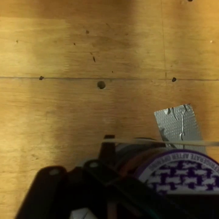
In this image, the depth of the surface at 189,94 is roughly 0.268 meters.
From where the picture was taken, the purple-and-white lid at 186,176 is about 0.121 meters away.
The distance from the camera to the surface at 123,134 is 0.256 meters.
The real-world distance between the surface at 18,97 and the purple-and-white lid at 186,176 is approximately 0.207 meters.
